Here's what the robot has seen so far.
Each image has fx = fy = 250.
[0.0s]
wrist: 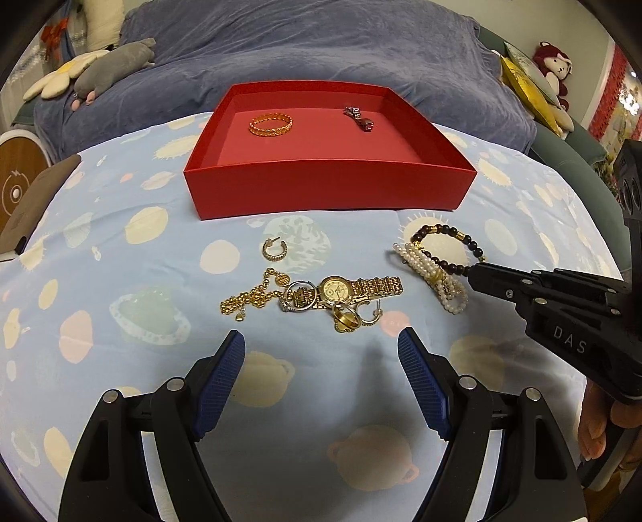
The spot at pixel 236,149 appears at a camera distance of 246mm.
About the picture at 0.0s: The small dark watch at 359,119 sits 300mm from the camera.
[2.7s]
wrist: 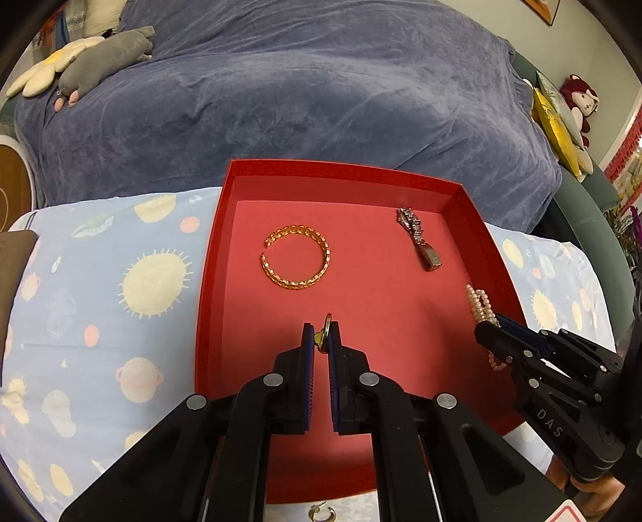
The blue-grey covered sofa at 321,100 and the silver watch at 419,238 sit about 476mm from each other.
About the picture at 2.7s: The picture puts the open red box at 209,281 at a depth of 140mm.
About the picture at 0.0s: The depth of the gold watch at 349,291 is 160mm.
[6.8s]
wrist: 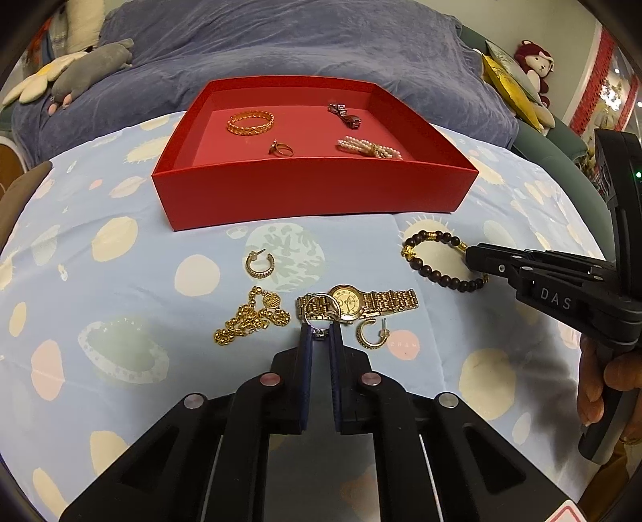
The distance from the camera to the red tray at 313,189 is 154mm.
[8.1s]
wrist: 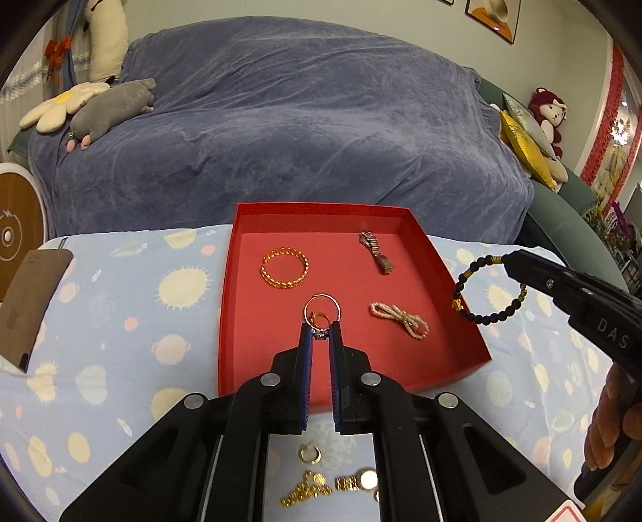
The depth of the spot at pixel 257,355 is 220mm.
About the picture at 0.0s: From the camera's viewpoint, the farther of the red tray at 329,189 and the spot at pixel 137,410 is the red tray at 329,189.
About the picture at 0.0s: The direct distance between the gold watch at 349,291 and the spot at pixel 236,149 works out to 207mm.
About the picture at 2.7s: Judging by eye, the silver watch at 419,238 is 239mm from the camera.
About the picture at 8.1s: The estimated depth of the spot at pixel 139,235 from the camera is 294mm.
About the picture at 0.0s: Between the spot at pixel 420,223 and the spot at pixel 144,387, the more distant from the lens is the spot at pixel 420,223.
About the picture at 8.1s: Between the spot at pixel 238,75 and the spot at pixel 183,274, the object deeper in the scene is the spot at pixel 238,75.
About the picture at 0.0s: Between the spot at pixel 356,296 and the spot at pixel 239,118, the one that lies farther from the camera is the spot at pixel 239,118.
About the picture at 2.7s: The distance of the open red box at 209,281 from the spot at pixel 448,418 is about 140mm.
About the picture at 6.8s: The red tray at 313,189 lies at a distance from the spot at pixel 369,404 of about 129mm.
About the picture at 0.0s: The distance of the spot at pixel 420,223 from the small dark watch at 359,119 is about 196mm.
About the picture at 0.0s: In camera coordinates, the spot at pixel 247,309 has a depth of 150mm.
